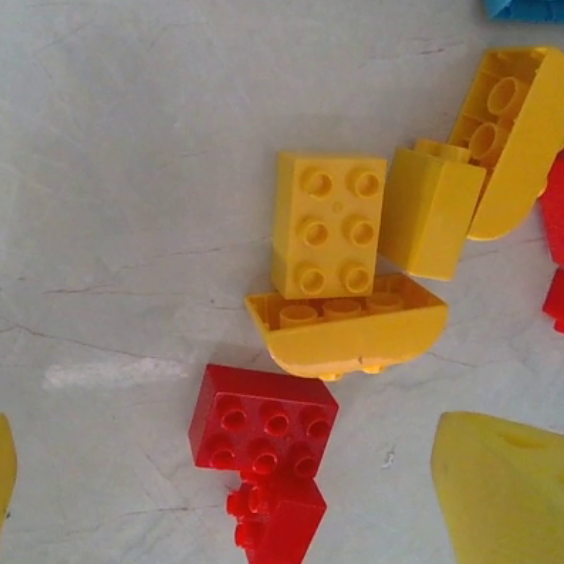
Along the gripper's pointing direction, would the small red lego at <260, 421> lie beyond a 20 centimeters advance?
no
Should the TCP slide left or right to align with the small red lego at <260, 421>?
right
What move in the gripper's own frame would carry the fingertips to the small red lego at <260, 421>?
right: 1.4 centimeters, down: 7.6 centimeters, forward: 8.1 centimeters
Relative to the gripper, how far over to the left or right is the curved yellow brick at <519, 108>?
right: 9.3 centimeters
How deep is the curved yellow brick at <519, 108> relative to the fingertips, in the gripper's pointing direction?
10.4 centimeters
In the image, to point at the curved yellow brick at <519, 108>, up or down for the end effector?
up
